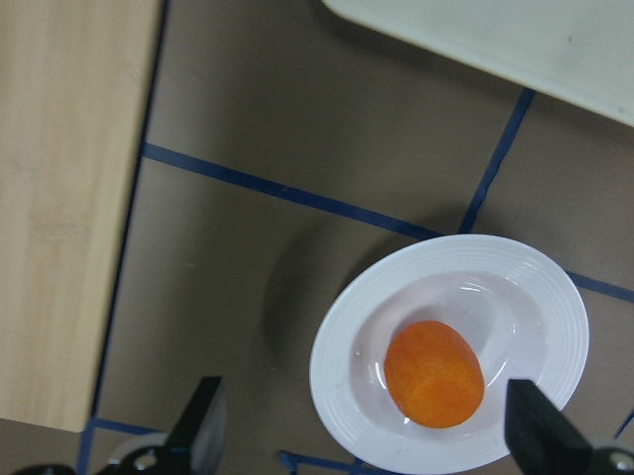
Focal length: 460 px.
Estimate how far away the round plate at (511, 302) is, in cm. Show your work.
True size ≈ 21.8 cm
Edges: (339, 443), (554, 263)
Size in pixels = √((554 − 339)² + (443 − 263)²) = 280 px
Distance = focal length × true size ÷ size in pixels = 460 × 21.8 ÷ 280 = 35.8 cm
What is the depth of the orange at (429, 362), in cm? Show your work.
True size ≈ 7.5 cm
Edges: (418, 323), (448, 426)
Size in pixels = √((448 − 418)² + (426 − 323)²) = 107 px
Distance = focal length × true size ÷ size in pixels = 460 × 7.5 ÷ 107 = 32.2 cm
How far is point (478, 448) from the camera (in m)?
0.399
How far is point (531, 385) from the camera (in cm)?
14.0
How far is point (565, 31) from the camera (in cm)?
29.9
